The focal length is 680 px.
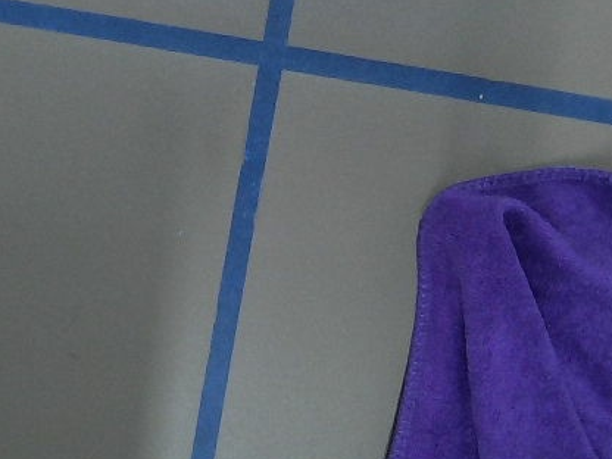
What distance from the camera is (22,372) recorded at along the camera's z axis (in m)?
0.281

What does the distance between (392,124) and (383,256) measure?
55 millimetres

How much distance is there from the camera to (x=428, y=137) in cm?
28.9

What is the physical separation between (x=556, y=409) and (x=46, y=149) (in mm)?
234

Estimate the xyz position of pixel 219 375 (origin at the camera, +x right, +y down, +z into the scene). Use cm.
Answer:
(-3.7, 6.3, 28.8)

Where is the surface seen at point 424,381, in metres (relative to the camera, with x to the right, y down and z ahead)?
(0.050, 0.064, 0.291)

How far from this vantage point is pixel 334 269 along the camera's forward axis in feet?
0.948

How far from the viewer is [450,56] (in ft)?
0.941

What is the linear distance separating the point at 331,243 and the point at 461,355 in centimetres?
7.1

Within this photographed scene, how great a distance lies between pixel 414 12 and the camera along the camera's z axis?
28.5 cm

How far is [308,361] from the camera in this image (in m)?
0.290

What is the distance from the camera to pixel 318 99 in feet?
0.932

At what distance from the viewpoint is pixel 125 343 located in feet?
0.932

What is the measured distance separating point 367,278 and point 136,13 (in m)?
0.146

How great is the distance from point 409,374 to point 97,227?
0.479 feet

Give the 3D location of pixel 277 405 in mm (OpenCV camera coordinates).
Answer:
(-12, 75, 290)

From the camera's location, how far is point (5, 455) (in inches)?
11.14

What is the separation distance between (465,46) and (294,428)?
0.175 m
